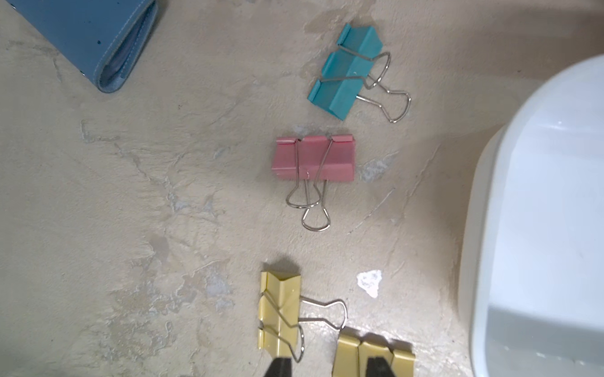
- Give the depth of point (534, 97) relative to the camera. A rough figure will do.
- 0.12 meters
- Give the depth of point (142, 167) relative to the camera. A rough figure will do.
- 0.23 meters
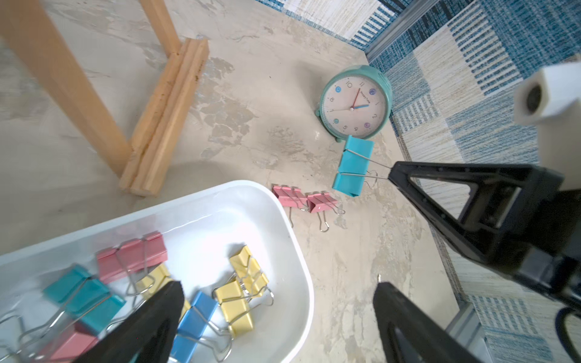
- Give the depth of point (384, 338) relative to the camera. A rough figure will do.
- 0.09 meters
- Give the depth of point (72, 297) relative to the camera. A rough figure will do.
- 0.16 meters
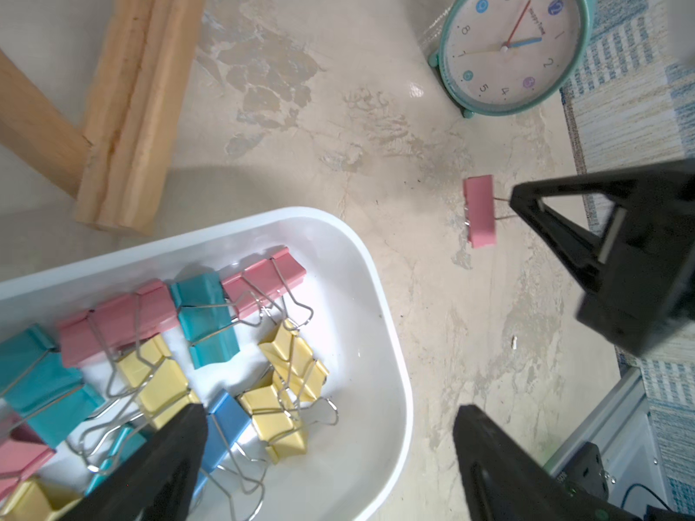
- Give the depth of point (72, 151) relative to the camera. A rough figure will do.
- 0.11 meters
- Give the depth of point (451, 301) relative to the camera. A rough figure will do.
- 0.30 meters
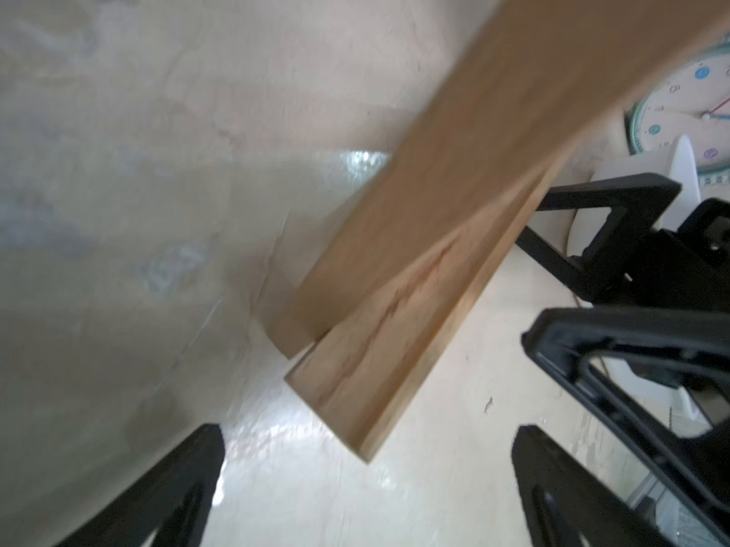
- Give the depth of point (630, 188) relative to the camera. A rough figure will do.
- 0.14 meters
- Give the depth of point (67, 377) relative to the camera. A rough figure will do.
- 0.09 meters
